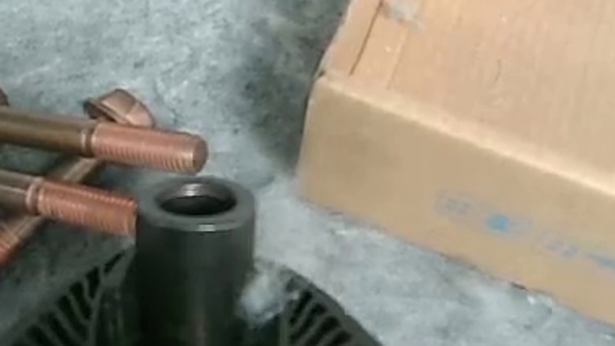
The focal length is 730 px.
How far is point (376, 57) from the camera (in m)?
0.21
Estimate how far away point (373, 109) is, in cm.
14.3
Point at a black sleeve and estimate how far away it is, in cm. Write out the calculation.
Location: (191, 288)
Endpoints: (120, 295), (241, 303)
Size in pixels = sqrt((241 - 120)**2 + (303 - 295)**2) = 121 px
Physical size ~ 1.9 cm
Distance from the camera = focal length * physical size / size in pixels = 730 * 1.9 / 121 = 11.5 cm
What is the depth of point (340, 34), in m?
0.16
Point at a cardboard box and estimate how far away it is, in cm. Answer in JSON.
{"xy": [555, 70], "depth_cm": 20.9}
